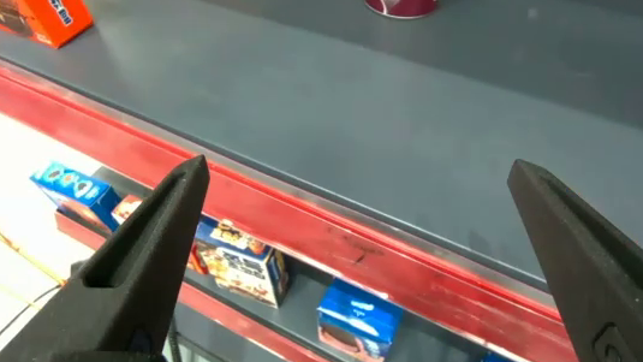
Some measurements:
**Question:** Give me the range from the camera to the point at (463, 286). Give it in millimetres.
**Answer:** I'd say 236 millimetres.

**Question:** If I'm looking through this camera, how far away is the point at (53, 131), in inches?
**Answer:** Depth: 12.9 inches.

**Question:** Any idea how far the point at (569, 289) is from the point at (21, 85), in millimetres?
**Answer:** Roughly 380 millimetres.

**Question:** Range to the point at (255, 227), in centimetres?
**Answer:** About 29.3 centimetres.

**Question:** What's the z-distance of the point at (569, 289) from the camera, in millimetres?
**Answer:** Its depth is about 91 millimetres.

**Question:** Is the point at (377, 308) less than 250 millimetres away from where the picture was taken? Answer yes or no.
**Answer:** No.

